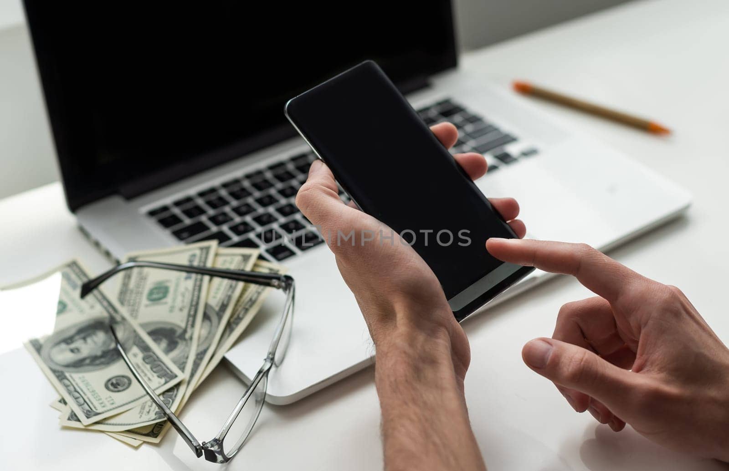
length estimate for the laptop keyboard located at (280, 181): 0.263 metres
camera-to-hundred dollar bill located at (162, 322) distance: 0.656 metres
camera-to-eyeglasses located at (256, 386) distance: 0.595 metres
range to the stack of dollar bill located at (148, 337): 0.647 metres
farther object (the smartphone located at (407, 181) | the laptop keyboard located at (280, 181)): the laptop keyboard
